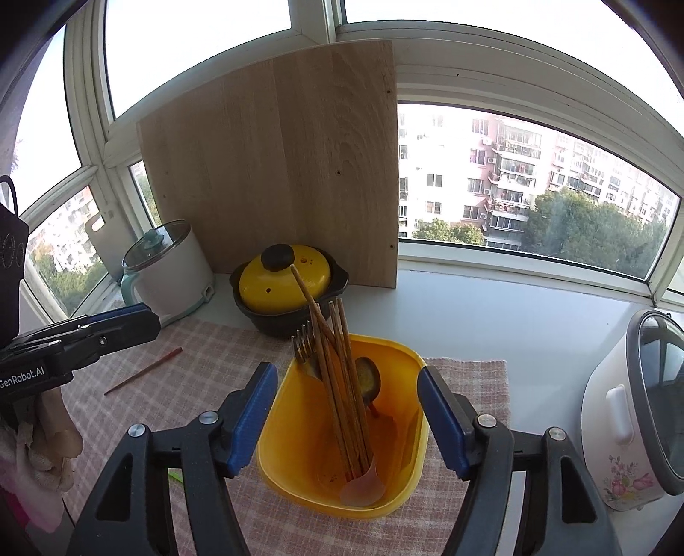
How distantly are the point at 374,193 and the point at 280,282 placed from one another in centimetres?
18.9

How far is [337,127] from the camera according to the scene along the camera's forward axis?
315 millimetres

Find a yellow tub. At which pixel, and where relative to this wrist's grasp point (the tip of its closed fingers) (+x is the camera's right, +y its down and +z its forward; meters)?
(303, 435), offset (-0.040, 0.095, 0.097)

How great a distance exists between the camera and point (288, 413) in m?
0.200

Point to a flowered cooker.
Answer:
(637,410)

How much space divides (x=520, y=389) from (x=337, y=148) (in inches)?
17.09

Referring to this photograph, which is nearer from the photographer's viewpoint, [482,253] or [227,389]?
[227,389]

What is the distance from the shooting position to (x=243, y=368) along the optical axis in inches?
14.66

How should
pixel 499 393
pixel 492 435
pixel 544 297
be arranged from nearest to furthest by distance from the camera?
pixel 492 435 < pixel 499 393 < pixel 544 297

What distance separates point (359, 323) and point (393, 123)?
305 millimetres

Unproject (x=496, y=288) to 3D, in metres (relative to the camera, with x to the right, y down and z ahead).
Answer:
(0.293, -0.018, 0.445)

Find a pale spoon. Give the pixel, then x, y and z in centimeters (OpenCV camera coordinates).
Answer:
(361,488), at (1.8, 19.2, 21.4)

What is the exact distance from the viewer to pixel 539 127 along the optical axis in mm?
285

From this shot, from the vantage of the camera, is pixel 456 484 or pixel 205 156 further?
pixel 205 156

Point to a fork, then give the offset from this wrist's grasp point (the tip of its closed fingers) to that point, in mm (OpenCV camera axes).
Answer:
(305, 350), offset (-34, 8, 88)

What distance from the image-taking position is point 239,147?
1.188ft

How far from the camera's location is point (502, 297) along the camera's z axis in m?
0.425

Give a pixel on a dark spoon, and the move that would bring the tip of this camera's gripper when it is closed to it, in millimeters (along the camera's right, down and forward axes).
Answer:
(367,377), offset (20, 35, 101)

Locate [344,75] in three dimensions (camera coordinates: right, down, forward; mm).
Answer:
(1, -298, 261)

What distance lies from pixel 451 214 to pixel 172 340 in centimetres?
59.3

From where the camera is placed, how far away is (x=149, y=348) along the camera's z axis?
41.3 centimetres

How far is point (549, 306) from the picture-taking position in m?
0.394
